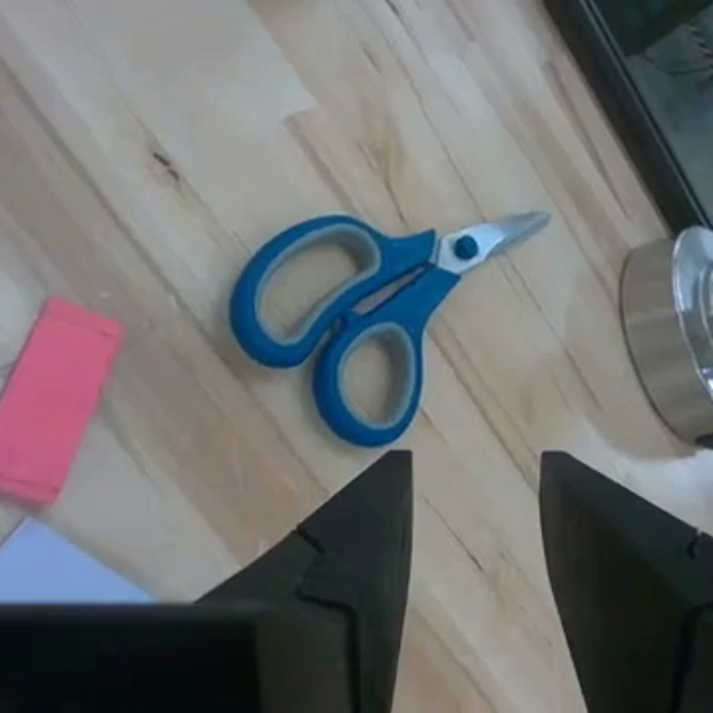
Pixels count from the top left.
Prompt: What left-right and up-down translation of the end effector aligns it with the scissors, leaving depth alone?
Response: 0.6cm left, then 0.6cm up

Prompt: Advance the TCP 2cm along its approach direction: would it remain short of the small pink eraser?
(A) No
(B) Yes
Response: B

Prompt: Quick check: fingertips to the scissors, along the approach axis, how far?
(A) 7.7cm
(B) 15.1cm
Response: B

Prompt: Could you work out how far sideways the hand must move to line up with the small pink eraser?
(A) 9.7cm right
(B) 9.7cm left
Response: B

